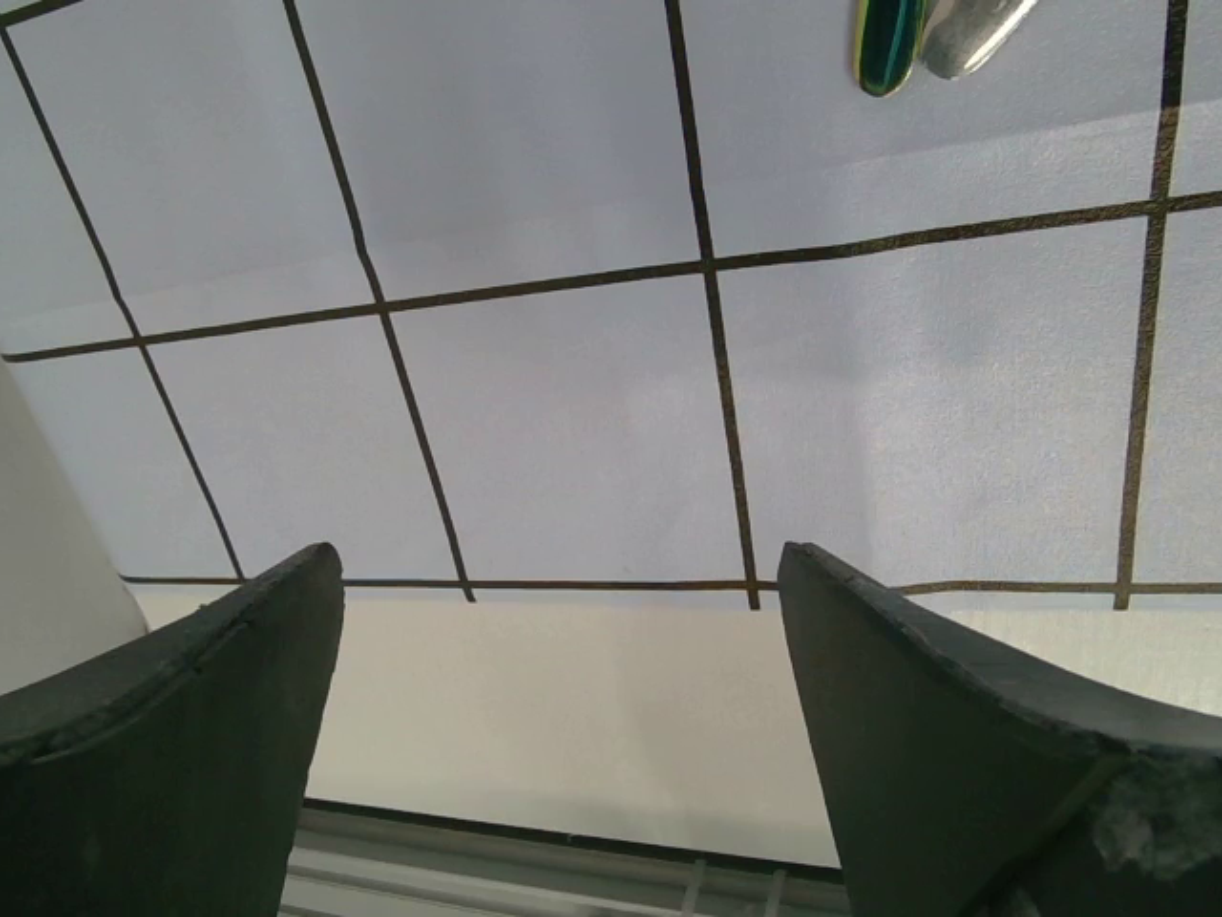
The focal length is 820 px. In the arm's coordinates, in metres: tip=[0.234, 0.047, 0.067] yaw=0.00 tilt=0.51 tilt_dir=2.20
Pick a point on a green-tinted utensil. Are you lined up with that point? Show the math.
Green-tinted utensil: pixel (888, 62)
Where the gripper would land: (639, 427)
Error right in the picture ≈ 0.044 m
Error up in the picture ≈ 0.081 m
Picture right, in the arm's axes = (cos(yaw), sin(yaw)) = (cos(0.00), sin(0.00)) = (1.000, 0.000)
Picture up, in the arm's axes = (-sin(yaw), cos(yaw)) = (0.000, 1.000)
Move = error right × picture right + error up × picture up = 0.044 × (1.000, 0.000) + 0.081 × (0.000, 1.000) = (0.044, 0.081) m
Target = tip + move = (0.234, 0.047) + (0.044, 0.081) = (0.278, 0.128) m
Length of the move = √(0.044² + 0.081²) = 0.092 m
Lined up (within 0.02 m)? 0.092 ≥ 0.02, so no
